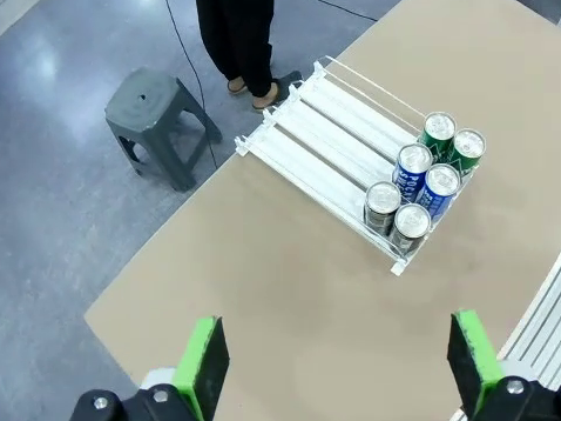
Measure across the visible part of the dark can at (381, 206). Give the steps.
Real span ≈ 4.6 cm
Endpoints: (366, 200), (395, 212)
Apparent span = √((395 - 366)² + (212 - 200)²) = 31 px
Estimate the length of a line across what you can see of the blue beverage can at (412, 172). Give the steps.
Real span ≈ 4.5 cm
Endpoints: (396, 164), (423, 177)
Apparent span = √((423 - 396)² + (177 - 164)²) = 30 px
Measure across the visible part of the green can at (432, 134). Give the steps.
Real span ≈ 4.7 cm
Endpoints: (422, 131), (451, 141)
Apparent span = √((451 - 422)² + (141 - 131)²) = 31 px
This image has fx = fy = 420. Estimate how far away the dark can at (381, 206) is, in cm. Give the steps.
Distance = focal length · real span / apparent span = 420 · 4.6 / 31 = 62.3 cm
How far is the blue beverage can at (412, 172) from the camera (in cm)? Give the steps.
Distance = focal length · real span / apparent span = 420 · 4.5 / 30 = 63.0 cm
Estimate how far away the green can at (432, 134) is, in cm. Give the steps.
Distance = focal length · real span / apparent span = 420 · 4.7 / 31 = 63.7 cm
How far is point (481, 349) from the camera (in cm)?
11.6
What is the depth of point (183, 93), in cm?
147.3
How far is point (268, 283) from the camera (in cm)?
69.0
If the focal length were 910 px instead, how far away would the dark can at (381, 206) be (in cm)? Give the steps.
Distance = focal length · real span / apparent span = 910 · 4.6 / 31 = 135.0 cm
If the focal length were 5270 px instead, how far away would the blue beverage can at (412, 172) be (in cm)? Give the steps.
Distance = focal length · real span / apparent span = 5270 · 4.5 / 30 = 790.5 cm
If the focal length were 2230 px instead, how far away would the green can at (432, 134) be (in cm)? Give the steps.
Distance = focal length · real span / apparent span = 2230 · 4.7 / 31 = 338.1 cm
